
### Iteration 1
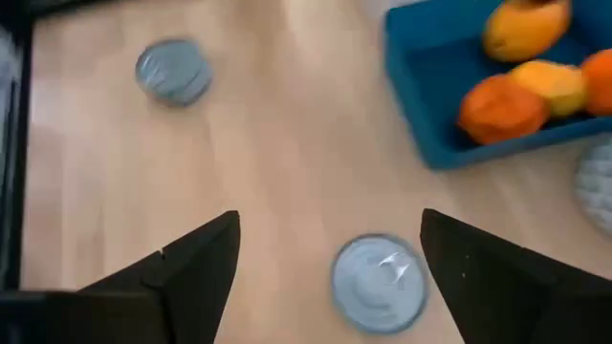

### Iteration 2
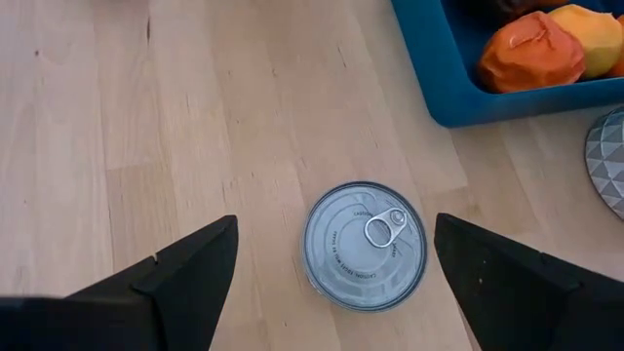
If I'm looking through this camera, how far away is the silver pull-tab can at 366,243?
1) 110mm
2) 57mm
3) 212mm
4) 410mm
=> 3
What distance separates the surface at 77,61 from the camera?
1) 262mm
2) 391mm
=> 1
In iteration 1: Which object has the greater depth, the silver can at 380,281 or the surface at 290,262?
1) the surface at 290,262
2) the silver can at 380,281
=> 1
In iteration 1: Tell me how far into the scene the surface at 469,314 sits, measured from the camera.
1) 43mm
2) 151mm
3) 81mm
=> 3
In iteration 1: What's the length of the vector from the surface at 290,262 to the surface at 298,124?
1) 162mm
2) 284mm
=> 1
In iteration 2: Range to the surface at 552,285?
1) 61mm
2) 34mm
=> 1
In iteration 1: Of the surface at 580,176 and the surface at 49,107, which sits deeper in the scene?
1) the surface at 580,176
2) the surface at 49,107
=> 2
